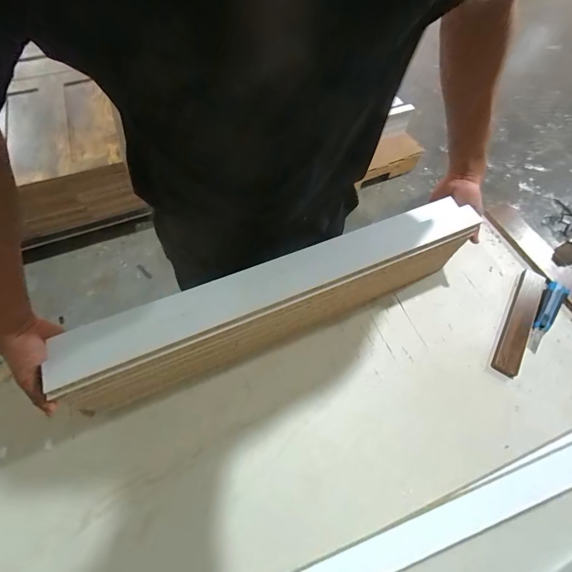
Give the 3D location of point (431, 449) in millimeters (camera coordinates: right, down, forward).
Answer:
(252, 284, 510)

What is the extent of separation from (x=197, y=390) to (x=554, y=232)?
224.7 centimetres

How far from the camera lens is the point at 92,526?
0.466 meters

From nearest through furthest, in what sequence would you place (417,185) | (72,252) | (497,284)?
(497,284) < (72,252) < (417,185)

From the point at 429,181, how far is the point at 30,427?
2210mm

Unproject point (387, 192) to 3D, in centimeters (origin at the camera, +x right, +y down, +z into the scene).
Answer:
(67.2, -62.1, 195.1)

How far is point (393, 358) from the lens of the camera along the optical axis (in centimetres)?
59.9

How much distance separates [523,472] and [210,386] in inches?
20.90

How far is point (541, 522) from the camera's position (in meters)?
0.510

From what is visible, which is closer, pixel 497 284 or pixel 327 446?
pixel 327 446

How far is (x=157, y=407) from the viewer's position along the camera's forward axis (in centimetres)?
54.6

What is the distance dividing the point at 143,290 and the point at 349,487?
53.58 inches

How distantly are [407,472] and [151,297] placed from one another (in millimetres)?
1364

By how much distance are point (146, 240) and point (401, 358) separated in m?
1.473

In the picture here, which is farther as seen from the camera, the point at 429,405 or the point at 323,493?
the point at 429,405

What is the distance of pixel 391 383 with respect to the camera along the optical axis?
22.63 inches

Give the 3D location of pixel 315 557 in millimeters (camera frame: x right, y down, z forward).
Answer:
(43, 402, 436)

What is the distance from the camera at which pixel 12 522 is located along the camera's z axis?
467 millimetres

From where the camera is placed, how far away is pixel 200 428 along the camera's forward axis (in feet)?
1.757

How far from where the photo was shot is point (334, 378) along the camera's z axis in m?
0.577

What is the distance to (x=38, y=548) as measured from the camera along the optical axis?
455 mm

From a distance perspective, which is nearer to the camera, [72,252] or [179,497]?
[179,497]

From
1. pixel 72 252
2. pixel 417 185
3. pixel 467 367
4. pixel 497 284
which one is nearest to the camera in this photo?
pixel 467 367
